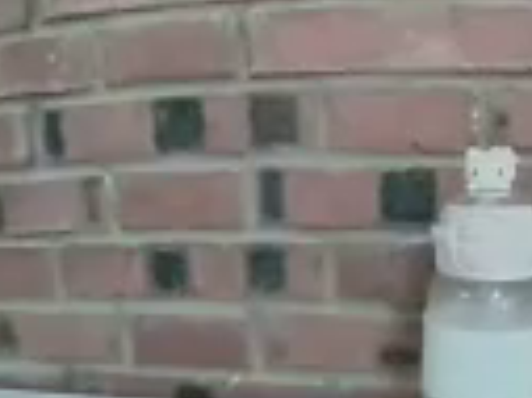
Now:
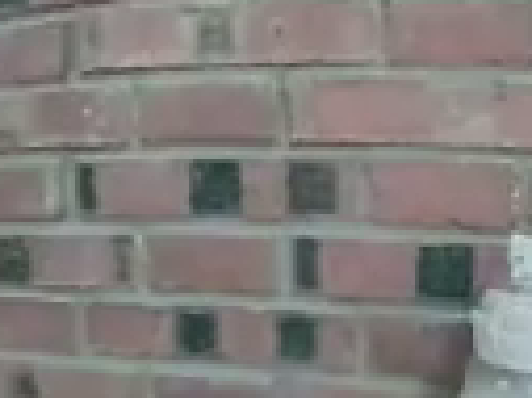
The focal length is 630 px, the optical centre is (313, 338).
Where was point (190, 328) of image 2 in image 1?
[162, 266]
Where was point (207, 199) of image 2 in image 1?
[171, 137]
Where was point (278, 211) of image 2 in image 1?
[242, 144]
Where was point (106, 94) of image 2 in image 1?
[69, 40]
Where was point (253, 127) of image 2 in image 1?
[213, 63]
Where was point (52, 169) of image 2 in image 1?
[19, 118]
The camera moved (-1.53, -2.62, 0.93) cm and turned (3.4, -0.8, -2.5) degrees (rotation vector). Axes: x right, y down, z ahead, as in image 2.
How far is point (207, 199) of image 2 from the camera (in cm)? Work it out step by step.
Match in image 1: (171, 137)
Lens distortion: too large to triangulate
Estimated depth: about 47.6 cm
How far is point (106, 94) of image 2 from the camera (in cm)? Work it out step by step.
Match in image 1: (69, 40)
Lens distortion: too large to triangulate
Estimated depth: about 46.8 cm
